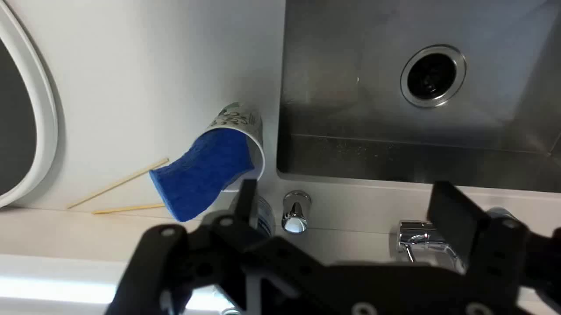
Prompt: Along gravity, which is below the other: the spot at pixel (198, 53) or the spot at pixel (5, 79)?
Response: spot at pixel (198, 53)

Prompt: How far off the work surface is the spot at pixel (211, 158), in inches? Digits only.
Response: 5.0

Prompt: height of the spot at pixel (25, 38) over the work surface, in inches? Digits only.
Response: 0.6

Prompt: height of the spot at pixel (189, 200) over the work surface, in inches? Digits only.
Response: 6.0

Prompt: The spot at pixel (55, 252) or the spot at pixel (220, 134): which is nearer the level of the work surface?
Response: spot at pixel (55, 252)

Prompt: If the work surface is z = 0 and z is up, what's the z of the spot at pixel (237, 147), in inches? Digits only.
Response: 3.9

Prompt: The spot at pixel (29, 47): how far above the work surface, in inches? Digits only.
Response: 0.6

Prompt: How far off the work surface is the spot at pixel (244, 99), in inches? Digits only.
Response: 0.0

